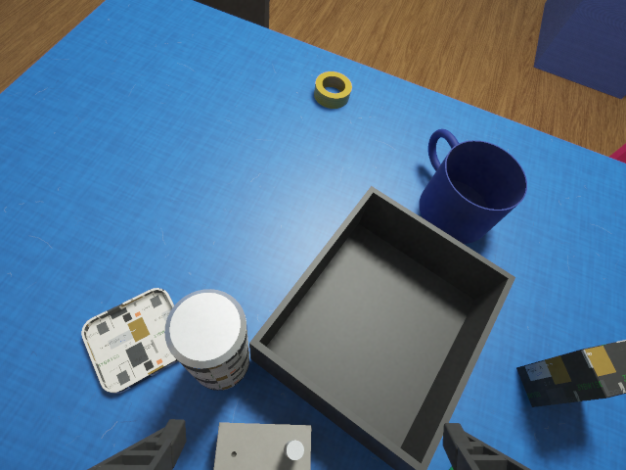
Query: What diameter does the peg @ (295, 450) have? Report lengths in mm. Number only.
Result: 13
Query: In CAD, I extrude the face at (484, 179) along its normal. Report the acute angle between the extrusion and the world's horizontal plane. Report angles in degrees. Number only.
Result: 0
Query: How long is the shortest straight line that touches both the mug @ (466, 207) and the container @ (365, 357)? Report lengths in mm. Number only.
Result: 44
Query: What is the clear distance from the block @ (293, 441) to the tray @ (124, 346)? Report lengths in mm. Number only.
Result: 70
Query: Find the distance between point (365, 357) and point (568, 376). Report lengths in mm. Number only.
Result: 176
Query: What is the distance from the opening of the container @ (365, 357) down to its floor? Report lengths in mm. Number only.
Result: 66
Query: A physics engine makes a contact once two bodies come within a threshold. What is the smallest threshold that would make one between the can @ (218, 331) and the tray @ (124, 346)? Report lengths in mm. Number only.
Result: 5
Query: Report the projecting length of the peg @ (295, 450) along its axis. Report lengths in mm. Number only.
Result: 34
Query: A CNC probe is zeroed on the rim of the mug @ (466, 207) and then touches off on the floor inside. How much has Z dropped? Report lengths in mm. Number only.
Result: 75
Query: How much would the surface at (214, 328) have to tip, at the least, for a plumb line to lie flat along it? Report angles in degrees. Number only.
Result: 90
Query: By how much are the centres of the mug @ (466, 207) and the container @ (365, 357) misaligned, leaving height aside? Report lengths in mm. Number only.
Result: 187
